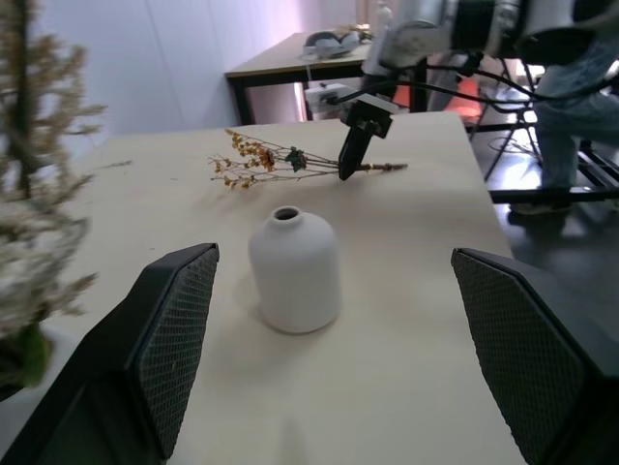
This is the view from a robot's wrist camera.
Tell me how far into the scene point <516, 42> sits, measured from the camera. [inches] Close to 14 in.
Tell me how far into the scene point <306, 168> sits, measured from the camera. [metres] 0.57 m.
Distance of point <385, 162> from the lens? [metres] Maybe 0.60 m.
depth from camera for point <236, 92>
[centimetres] Approximately 131 cm.
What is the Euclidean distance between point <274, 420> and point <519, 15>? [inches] Around 16 in.
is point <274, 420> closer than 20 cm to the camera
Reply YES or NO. NO
